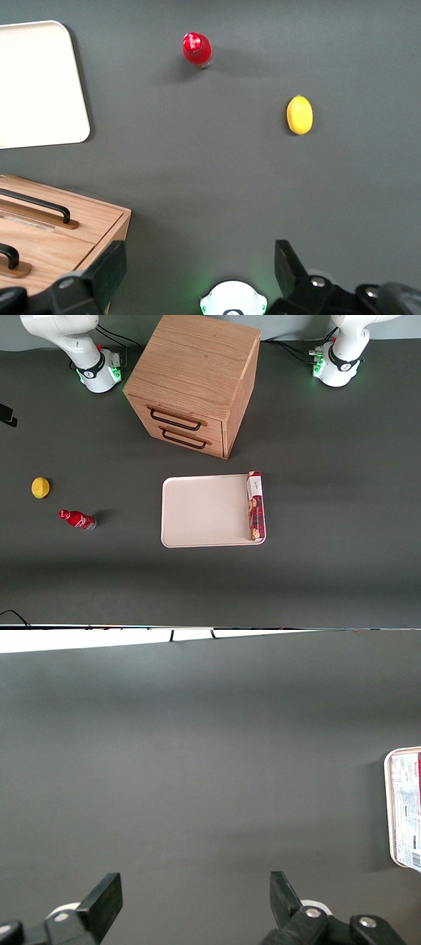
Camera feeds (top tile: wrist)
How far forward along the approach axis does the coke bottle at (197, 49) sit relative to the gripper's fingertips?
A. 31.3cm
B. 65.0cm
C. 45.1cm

A

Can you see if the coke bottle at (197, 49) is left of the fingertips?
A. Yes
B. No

A

